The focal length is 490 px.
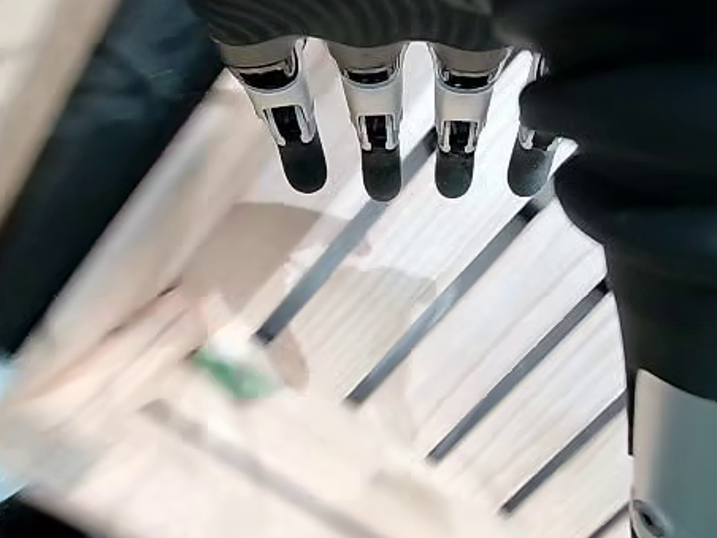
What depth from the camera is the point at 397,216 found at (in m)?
0.340

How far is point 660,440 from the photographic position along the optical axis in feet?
0.250

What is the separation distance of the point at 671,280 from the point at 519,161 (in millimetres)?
118

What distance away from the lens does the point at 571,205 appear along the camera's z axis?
0.232 ft

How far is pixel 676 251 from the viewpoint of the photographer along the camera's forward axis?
5.8cm

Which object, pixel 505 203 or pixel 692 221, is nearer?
pixel 692 221

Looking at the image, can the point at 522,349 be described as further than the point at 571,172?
Yes

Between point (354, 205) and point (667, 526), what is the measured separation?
0.276 meters

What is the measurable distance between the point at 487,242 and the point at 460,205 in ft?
0.103

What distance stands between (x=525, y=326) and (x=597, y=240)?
0.292 metres

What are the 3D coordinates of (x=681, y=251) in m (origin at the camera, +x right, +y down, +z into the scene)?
(0.040, -0.002, 0.057)

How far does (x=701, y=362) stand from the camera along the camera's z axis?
6.4 centimetres

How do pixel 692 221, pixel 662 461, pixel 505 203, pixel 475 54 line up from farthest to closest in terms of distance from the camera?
pixel 505 203, pixel 475 54, pixel 662 461, pixel 692 221

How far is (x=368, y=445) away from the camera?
1.127ft

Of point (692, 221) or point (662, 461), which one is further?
point (662, 461)

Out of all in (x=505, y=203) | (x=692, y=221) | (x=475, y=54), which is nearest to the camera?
(x=692, y=221)

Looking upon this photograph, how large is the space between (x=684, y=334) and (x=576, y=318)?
0.974 feet

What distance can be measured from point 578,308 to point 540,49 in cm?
31.1

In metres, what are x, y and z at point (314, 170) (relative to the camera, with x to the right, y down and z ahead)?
(-0.014, -0.032, 0.171)

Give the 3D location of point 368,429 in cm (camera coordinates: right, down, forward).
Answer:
(0.8, 11.6, 35.5)

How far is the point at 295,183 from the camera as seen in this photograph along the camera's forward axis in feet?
0.570

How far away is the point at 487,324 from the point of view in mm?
349

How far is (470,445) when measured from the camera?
0.366 m
